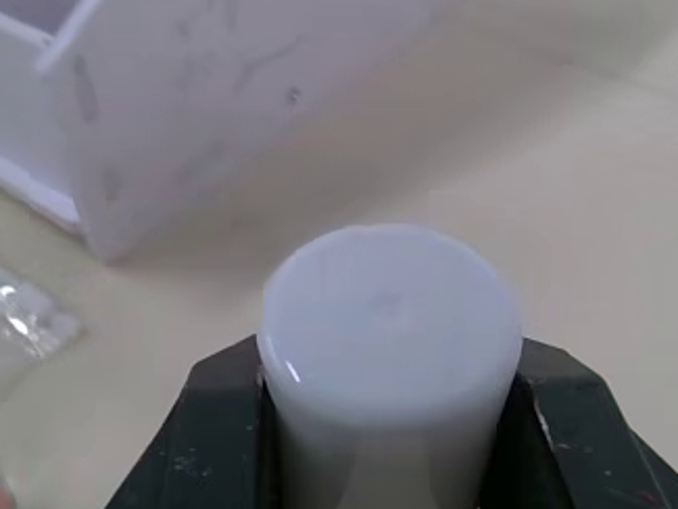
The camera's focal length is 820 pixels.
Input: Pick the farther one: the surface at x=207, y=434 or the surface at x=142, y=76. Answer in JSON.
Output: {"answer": "surface at x=142, y=76"}
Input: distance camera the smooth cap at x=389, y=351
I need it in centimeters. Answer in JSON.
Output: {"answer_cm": 7.7}
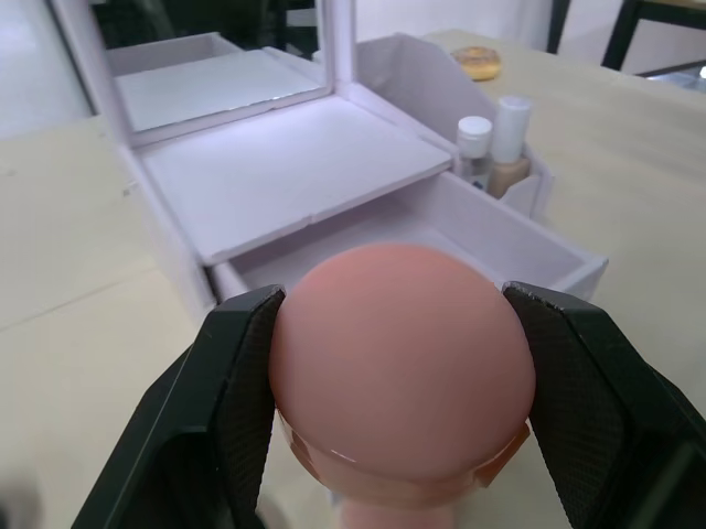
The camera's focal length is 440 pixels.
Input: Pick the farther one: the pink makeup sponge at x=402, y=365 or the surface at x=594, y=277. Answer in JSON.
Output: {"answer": "surface at x=594, y=277"}
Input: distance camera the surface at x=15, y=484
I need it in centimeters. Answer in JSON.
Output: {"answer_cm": 22.6}
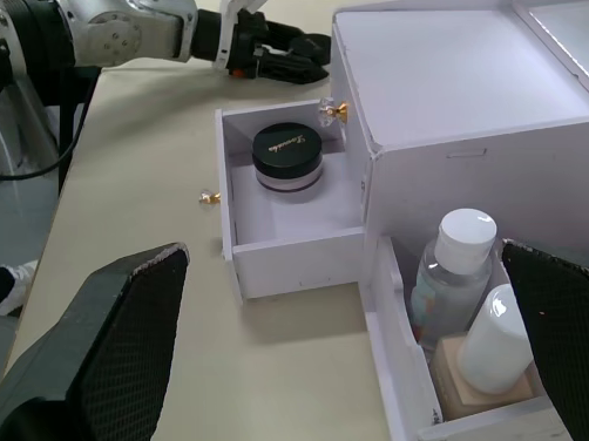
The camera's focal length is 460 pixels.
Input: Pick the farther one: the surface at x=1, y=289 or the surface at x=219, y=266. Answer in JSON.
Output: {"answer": "surface at x=1, y=289"}
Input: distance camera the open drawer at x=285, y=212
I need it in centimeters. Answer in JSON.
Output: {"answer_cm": 34.2}
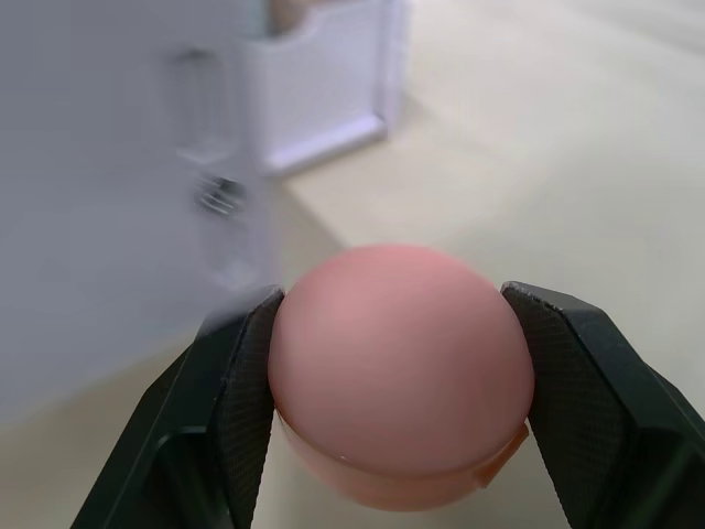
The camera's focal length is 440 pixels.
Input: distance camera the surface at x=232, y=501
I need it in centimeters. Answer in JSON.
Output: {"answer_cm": 6.3}
